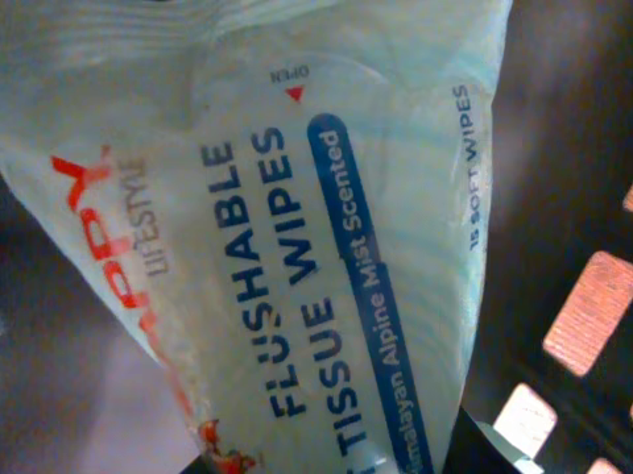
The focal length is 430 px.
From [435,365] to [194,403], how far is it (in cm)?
3.6

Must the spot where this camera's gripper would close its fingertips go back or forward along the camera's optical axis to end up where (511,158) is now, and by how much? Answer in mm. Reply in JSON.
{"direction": "forward", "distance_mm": 38}

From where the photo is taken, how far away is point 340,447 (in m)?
0.063

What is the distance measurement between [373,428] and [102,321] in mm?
67

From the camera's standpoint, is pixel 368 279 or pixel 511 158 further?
pixel 511 158

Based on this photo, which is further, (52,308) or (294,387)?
(52,308)

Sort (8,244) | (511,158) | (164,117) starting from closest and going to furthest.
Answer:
(164,117) < (8,244) < (511,158)

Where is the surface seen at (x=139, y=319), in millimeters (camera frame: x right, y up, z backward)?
(-25, -12, -64)

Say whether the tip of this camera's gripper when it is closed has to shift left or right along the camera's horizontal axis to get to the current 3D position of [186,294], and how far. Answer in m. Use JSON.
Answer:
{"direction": "left", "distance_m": 0.025}

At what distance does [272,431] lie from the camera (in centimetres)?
6.2

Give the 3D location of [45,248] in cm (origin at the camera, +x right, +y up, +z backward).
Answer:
(-5.5, -0.2, -9.2)

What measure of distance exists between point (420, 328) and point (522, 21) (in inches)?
4.15

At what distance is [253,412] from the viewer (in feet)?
0.203

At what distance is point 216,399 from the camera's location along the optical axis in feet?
0.205

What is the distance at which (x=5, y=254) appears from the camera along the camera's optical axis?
92mm

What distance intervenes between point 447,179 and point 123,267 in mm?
47

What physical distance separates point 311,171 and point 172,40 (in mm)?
26

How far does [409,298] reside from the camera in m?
0.062

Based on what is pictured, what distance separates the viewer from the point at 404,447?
63 millimetres

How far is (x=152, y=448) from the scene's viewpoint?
11.2 cm

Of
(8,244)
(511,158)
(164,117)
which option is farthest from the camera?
(511,158)

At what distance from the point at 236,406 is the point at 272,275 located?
0.020 m

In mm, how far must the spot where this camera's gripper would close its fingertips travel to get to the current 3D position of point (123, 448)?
61

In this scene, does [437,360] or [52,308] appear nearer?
[437,360]

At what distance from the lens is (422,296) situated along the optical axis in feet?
0.204

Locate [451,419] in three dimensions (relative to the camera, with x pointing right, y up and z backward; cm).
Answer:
(2.1, -2.8, -6.4)

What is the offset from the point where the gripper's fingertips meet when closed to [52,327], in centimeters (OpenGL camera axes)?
(-6.5, 1.4, -0.3)
